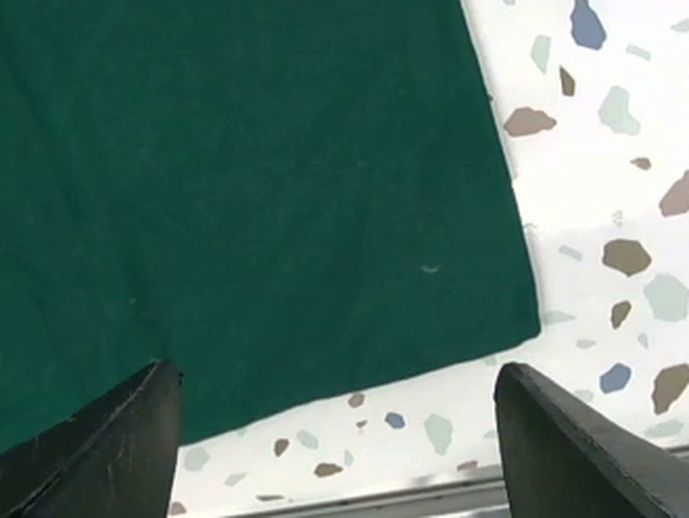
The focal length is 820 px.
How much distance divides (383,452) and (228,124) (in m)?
0.168

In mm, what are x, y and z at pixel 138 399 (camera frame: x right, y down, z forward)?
(-31, 21, 122)

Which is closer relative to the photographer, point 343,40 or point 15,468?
point 15,468

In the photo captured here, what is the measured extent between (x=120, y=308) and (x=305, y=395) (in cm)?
9.3

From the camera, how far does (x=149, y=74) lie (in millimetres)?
342

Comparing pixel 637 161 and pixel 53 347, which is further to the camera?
pixel 53 347

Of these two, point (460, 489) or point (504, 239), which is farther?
point (460, 489)

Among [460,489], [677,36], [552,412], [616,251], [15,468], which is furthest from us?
[460,489]

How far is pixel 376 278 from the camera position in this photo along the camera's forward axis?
0.361m

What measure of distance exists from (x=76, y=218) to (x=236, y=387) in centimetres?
10.4

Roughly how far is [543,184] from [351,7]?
10.8cm

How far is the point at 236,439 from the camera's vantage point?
39.0cm

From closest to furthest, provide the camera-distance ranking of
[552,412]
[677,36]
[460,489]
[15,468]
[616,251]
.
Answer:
[15,468] → [552,412] → [677,36] → [616,251] → [460,489]

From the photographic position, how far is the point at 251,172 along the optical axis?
13.85 inches

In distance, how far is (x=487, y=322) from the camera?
1.190 feet

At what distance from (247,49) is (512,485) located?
0.809 feet

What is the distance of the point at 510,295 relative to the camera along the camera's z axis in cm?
35.9

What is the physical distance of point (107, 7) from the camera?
0.336 metres

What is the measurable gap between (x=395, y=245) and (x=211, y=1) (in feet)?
0.413

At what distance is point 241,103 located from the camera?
0.344 m

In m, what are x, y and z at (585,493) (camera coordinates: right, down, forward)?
(0.028, 0.028, 0.096)

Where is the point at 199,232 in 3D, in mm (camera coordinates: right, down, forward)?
(-63, -11, 360)

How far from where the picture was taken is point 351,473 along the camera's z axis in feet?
1.291
